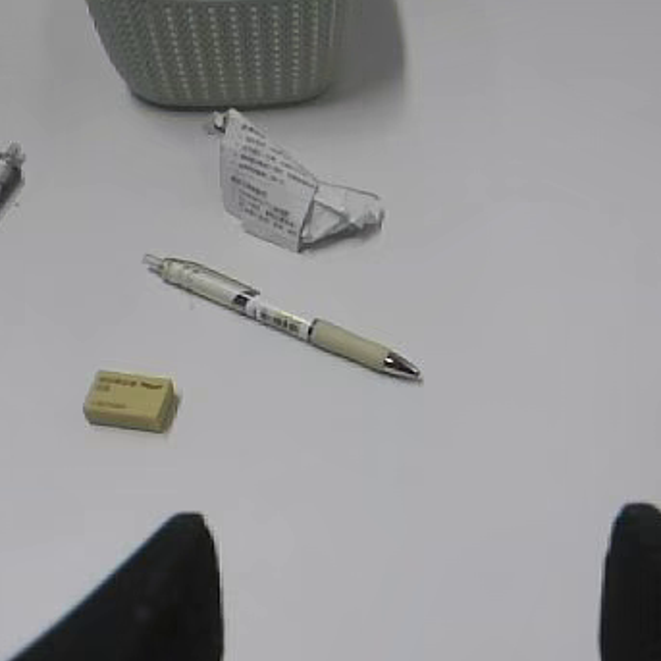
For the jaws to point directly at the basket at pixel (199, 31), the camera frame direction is up.
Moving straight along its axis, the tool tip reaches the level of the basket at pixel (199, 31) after 41.8 centimeters.
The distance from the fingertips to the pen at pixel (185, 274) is 35.2 centimeters.
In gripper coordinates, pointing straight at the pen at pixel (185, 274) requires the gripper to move down.
